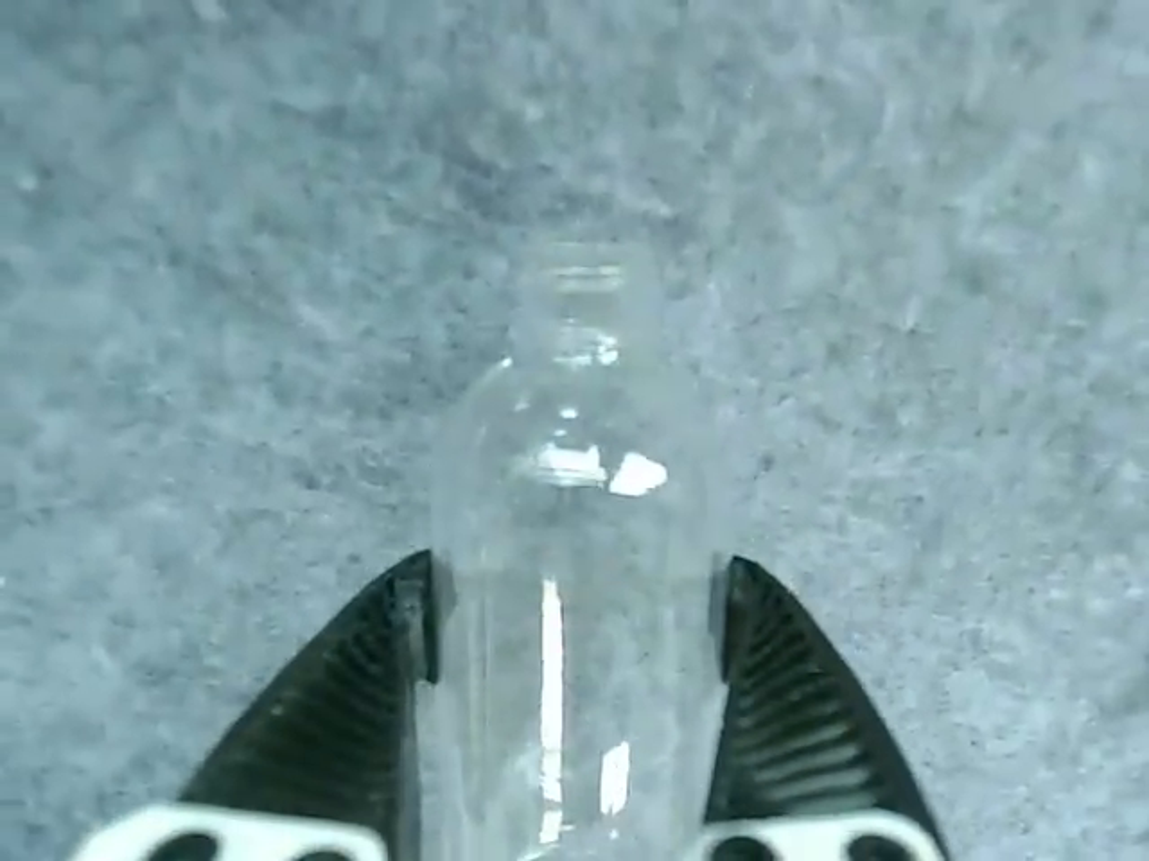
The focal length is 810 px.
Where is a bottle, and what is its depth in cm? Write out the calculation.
Position in the image: (580, 695)
Endpoints: (435, 550), (713, 550)
Size in the image = 713 - 435 = 278 px
Real size: about 4.8 cm
Distance from the camera = focal length * real size / size in the image = 810 * 4.8 / 278 = 14.0 cm
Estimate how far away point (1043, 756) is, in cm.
16.7
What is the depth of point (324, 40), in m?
0.119
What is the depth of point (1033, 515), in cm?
14.9
